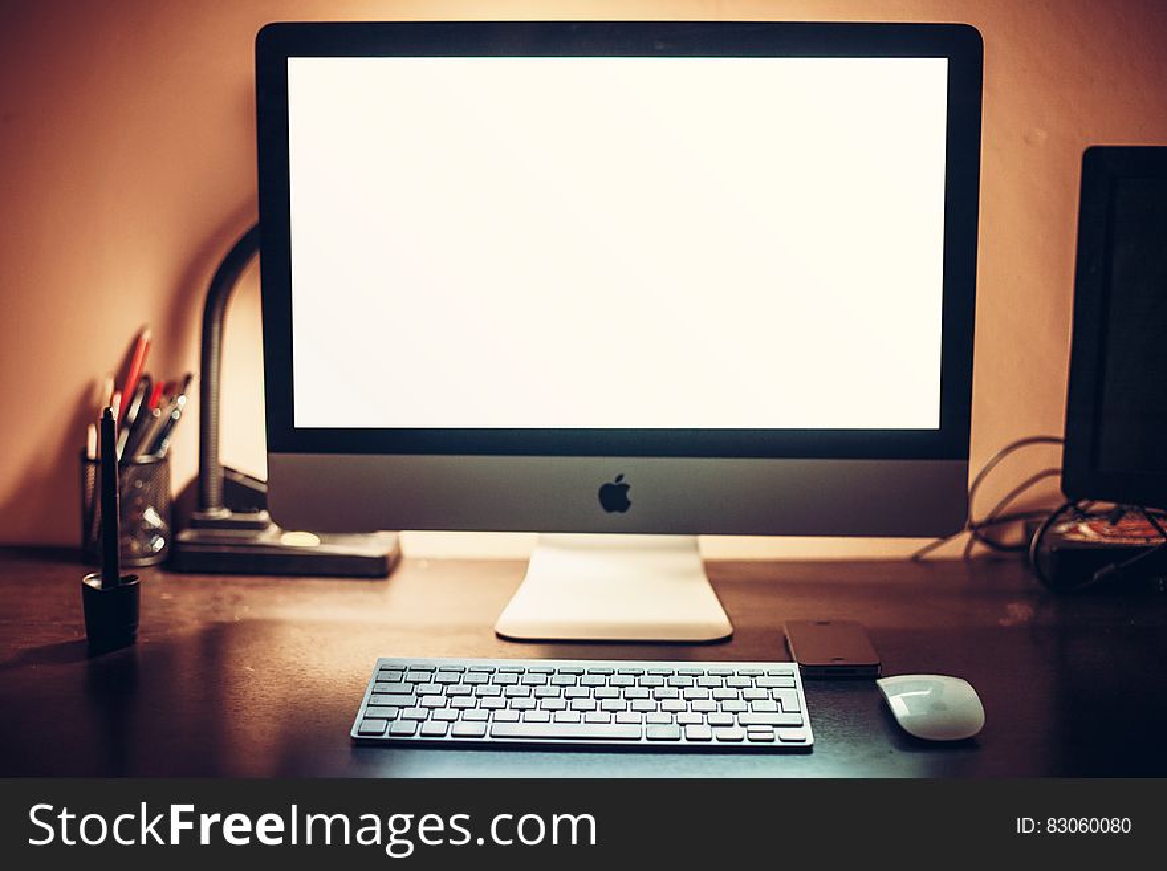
true width of the desk lamp (metres) ... 0.17
true width of the imac desktop computer (metres) ... 0.50
the wireless keyboard compared to the aluminum monitor stand, nearer ... wireless keyboard
